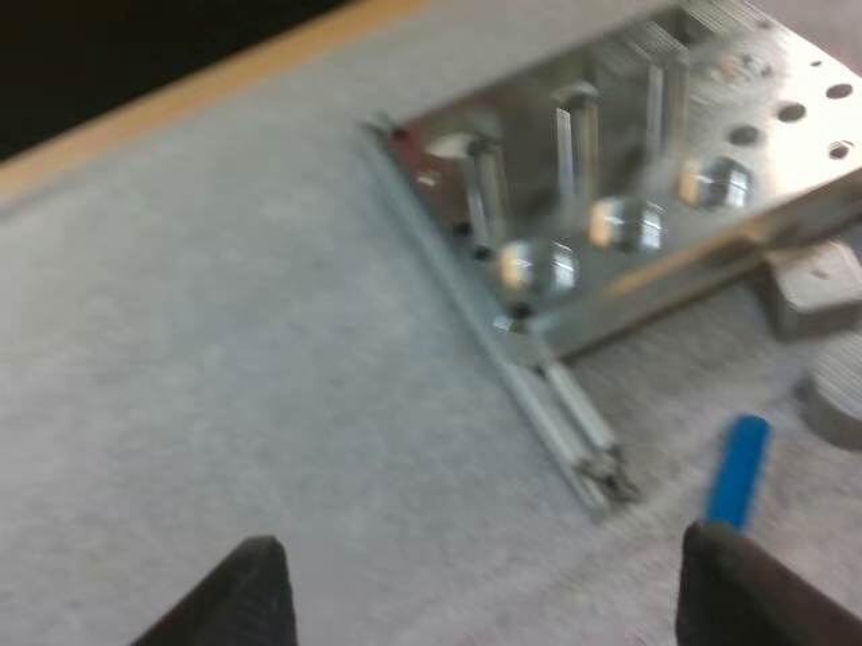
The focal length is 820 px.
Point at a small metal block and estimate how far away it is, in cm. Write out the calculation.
Location: (815, 299)
Edge pixels: (809, 248), (821, 333)
Size in the image = sqrt((821 - 809)^2 + (333 - 248)^2) = 86 px
Actual size ≈ 4.4 cm
Distance from the camera = focal length * actual size / size in the image = 820 * 4.4 / 86 = 42.0 cm
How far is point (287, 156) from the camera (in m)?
0.591
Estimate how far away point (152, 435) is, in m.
0.464
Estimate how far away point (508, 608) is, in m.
0.371
